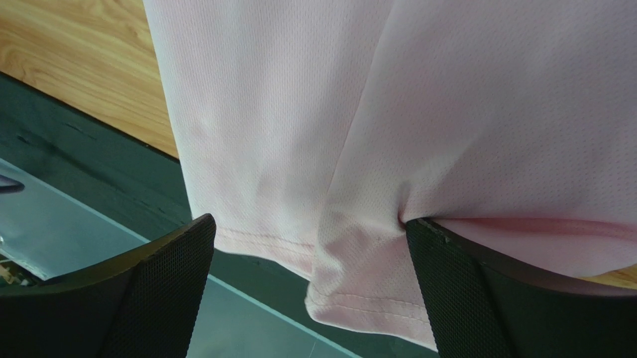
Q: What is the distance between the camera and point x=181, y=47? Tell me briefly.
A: The range from the camera to point x=181, y=47 is 0.144 meters.
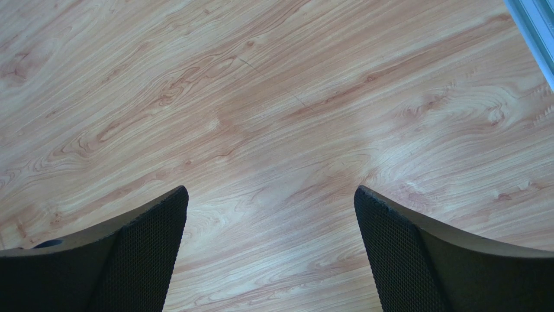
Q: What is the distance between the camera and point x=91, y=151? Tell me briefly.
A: The range from the camera to point x=91, y=151 is 0.447 meters.
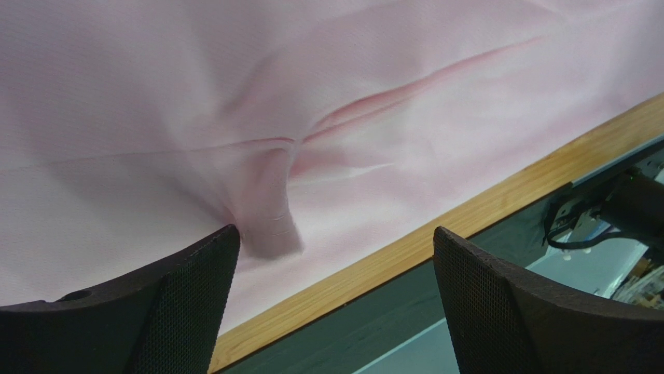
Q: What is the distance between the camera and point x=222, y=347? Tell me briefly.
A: The range from the camera to point x=222, y=347 is 0.230 meters.
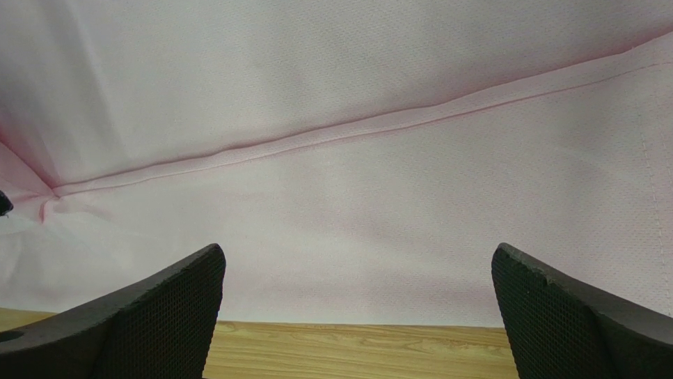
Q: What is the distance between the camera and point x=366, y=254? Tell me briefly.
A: The range from the camera to point x=366, y=254 is 0.247 meters.
